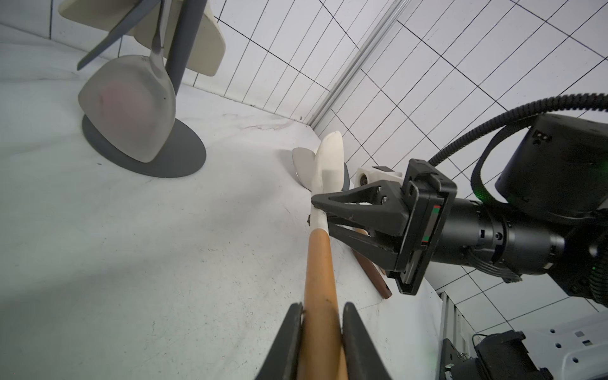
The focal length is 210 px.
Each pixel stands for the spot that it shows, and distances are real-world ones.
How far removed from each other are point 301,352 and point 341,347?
0.046ft

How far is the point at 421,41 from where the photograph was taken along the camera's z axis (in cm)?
63.9

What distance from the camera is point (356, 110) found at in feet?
2.513

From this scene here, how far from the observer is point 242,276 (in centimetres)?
26.5

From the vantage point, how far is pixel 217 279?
0.243 m

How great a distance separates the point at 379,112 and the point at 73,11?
687 mm

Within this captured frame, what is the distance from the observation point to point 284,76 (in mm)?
633

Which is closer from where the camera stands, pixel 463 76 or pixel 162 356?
pixel 162 356

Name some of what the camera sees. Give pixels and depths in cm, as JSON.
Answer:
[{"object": "wooden handle", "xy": [321, 262], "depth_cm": 11.3}]

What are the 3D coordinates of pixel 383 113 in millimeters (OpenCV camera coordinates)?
(228, -243, 712)

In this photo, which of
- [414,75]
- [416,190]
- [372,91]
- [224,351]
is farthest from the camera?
[372,91]

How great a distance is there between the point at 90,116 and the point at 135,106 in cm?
5.9

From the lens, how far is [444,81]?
24.00 inches

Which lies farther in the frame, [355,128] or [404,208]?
[355,128]

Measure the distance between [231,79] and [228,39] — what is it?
0.088 metres

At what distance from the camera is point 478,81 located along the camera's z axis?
56.6 centimetres

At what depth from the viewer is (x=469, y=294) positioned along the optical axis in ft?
1.944

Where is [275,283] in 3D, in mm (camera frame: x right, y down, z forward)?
(-52, 118, 290)
